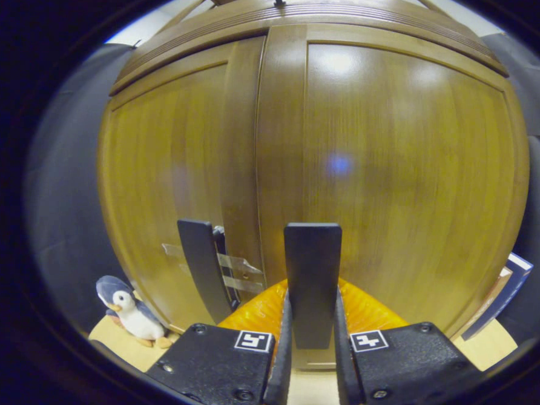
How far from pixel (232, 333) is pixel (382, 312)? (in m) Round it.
It's about 0.08 metres.
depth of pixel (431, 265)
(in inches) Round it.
Around 5 inches.
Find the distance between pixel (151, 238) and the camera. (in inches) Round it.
It's about 7 inches away.
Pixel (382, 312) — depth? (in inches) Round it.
Somewhere near 3 inches.
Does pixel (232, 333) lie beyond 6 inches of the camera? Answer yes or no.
No
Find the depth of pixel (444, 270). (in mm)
Roughly 114 millimetres.
